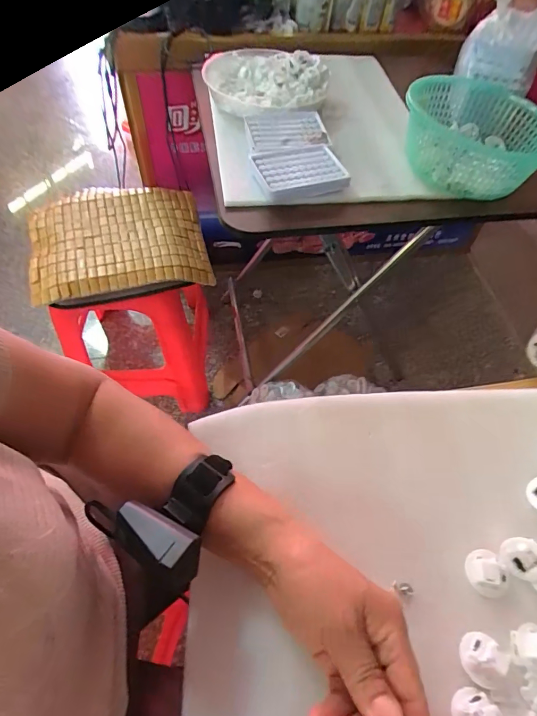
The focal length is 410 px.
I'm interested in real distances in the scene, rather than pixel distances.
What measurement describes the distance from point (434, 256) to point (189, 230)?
1.034 metres

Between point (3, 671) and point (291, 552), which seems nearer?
point (3, 671)

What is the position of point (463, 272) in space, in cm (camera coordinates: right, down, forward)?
(71.9, -31.4, 152.4)

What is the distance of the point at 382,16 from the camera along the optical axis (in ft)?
3.324

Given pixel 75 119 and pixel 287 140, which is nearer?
pixel 287 140

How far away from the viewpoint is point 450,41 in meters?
1.108

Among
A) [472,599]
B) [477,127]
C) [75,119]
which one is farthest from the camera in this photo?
[75,119]

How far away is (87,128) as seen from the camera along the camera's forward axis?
235.8 centimetres

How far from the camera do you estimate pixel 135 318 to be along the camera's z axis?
141.0cm

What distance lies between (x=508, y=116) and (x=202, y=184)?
2.675ft

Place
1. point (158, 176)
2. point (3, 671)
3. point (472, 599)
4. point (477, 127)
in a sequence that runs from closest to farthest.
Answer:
point (3, 671) → point (472, 599) → point (477, 127) → point (158, 176)

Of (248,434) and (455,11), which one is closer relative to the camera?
(248,434)

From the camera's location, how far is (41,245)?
89.5 centimetres

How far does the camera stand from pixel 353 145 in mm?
822

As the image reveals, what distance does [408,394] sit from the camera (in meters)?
0.388

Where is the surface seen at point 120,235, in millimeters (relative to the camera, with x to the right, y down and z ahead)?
(-325, -269, 908)

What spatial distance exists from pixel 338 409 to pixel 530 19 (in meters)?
0.792

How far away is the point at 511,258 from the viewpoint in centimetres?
146.4

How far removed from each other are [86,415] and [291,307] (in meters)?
1.147

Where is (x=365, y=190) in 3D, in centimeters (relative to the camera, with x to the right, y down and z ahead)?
(15.0, -25.8, 63.8)

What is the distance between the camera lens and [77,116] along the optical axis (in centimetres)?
235.6

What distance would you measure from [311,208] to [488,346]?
1.098m

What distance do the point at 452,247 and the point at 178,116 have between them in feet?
3.521
